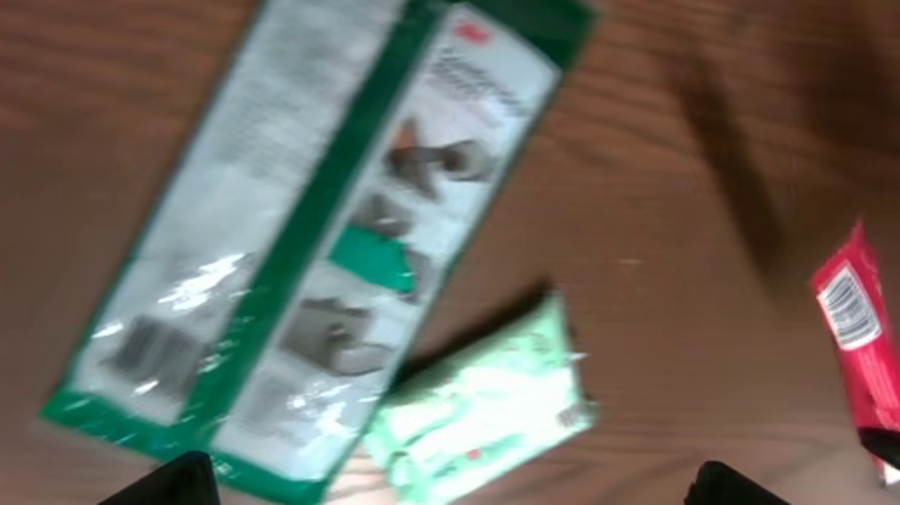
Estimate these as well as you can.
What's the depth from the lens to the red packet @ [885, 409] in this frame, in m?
0.240 m.

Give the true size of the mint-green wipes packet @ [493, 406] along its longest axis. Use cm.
11.6 cm.

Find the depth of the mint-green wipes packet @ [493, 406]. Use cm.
30.0 cm.

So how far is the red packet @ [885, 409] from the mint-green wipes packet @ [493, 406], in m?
0.175 m.

